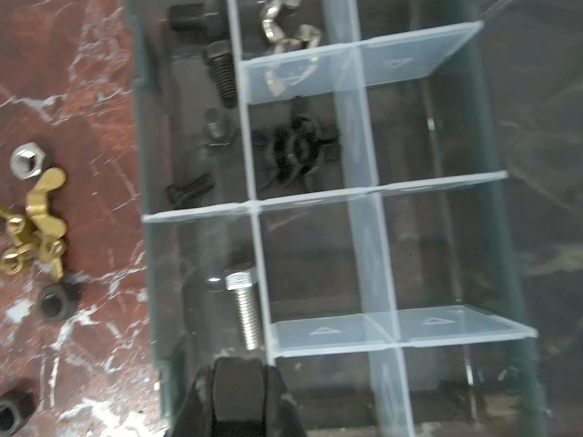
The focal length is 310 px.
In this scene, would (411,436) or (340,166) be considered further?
(340,166)

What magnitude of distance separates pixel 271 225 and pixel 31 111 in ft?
0.671

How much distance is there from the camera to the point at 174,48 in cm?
21.5

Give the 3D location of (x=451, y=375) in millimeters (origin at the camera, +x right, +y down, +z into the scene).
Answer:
(100, 94, 226)

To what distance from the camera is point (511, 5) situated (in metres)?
0.239

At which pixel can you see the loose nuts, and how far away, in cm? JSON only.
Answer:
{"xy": [55, 301], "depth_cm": 19.8}

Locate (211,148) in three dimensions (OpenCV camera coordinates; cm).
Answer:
(-5.8, -4.7, 21.5)

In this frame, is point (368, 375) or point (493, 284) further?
point (368, 375)

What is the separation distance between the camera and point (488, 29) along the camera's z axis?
0.777ft

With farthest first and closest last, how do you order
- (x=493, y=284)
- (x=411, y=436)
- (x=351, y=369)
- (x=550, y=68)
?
(x=550, y=68)
(x=351, y=369)
(x=493, y=284)
(x=411, y=436)

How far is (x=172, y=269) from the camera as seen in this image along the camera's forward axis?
0.666 ft

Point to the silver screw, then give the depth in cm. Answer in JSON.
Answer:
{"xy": [246, 308], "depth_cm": 19.8}

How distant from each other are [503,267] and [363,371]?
101 mm

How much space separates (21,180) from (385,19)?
29.1 centimetres

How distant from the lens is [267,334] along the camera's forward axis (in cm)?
15.7

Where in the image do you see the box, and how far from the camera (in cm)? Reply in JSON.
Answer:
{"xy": [146, 128], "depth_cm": 17.3}

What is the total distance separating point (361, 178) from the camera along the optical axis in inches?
7.32

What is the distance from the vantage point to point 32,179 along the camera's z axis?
8.04 inches

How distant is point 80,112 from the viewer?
0.687 ft
